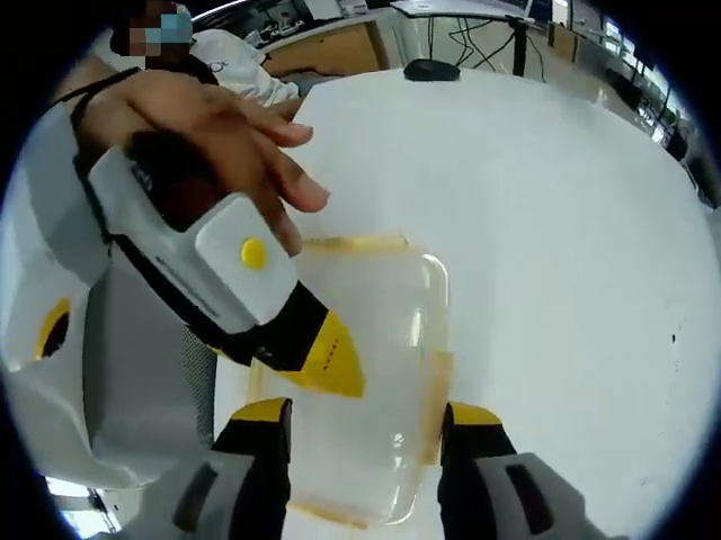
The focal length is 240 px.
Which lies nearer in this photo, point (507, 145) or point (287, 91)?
point (507, 145)

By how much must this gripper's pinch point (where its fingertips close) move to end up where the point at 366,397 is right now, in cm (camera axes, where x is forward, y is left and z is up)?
(5.5, 0.7, -3.6)

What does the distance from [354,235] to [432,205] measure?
0.083 metres

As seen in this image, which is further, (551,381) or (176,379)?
(176,379)

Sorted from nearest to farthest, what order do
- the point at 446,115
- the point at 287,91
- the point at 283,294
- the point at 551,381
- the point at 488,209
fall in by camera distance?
the point at 283,294 → the point at 551,381 → the point at 488,209 → the point at 446,115 → the point at 287,91

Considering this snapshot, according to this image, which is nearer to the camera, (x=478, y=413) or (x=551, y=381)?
(x=478, y=413)

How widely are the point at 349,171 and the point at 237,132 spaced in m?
0.221

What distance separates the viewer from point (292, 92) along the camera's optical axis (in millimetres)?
581

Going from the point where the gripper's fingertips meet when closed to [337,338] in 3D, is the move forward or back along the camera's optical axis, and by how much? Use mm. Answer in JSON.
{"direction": "back", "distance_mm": 40}

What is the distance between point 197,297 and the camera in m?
0.053

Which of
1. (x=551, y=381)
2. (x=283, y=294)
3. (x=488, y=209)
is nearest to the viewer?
(x=283, y=294)

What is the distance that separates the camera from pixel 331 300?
215 millimetres

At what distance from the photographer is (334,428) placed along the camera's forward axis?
7.13 inches

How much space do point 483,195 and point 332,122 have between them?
25.3cm

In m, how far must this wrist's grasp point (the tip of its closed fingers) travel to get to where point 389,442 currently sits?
0.084

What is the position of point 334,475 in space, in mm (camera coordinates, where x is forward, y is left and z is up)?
(167, 25, -172)

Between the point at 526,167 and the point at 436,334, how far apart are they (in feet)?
0.725

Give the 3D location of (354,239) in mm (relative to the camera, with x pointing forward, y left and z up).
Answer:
(226, 7, 47)

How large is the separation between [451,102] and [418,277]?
0.938 feet

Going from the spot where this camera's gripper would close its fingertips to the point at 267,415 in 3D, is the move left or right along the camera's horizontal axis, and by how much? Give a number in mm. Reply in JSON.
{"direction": "left", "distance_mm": 50}

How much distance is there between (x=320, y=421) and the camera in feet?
0.610

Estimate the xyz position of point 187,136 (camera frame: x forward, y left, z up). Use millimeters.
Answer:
(43, 49, 42)

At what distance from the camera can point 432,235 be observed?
208 millimetres

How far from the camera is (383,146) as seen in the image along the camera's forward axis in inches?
10.06

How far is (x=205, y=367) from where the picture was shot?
0.829 ft

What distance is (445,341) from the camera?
17.9cm

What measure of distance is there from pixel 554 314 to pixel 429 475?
175mm
